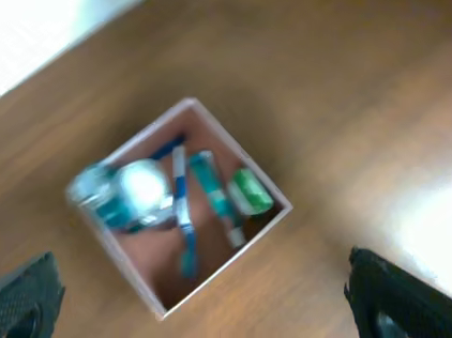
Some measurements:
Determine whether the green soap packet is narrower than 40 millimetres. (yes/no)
No
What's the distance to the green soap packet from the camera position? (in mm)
422 millimetres
